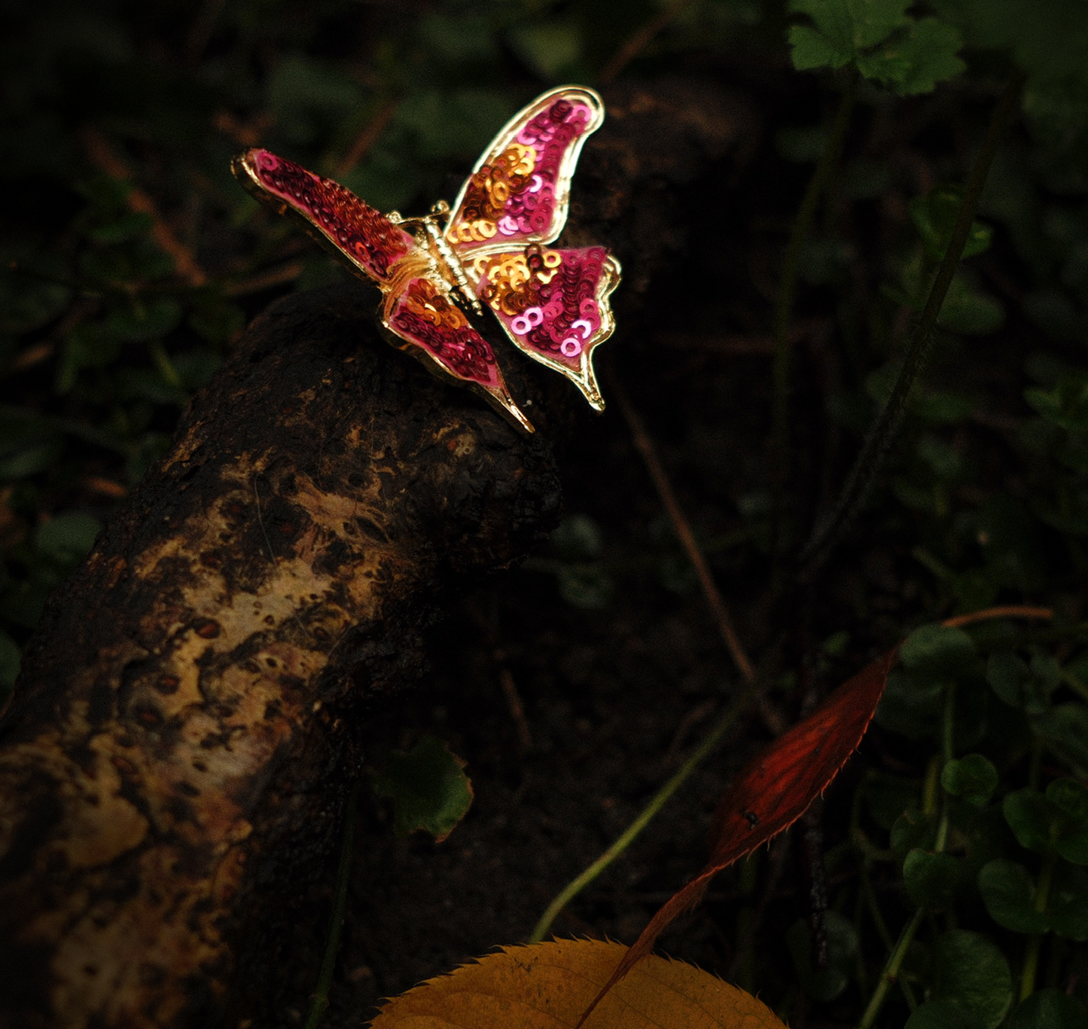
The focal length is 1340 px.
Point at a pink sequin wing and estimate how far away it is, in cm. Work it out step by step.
Location: (325, 212)
Edge pixels: (241, 156), (400, 258)
Size in pixels = √((400 - 241)² + (258 - 156)²) = 189 px
Actual size ≈ 2.8 cm
Depth = focal length · actual size / size in pixels = 1340 · 2.8 / 189 = 19.9 cm
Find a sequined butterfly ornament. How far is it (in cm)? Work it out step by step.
Location: (473, 252)
Edge pixels: (235, 174), (614, 288)
Size in pixels = √((614 - 235)² + (288 - 174)²) = 396 px
Actual size ≈ 6.3 cm
Depth = focal length · actual size / size in pixels = 1340 · 6.3 / 396 = 21.3 cm
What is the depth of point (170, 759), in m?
0.17
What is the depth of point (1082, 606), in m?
0.25
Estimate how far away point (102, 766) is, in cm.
16.8
